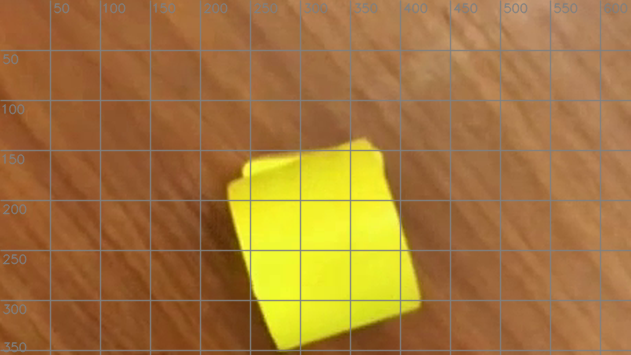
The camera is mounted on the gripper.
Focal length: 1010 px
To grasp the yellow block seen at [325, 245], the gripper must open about 30 millimetres.
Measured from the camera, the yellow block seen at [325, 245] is 186 millimetres away.
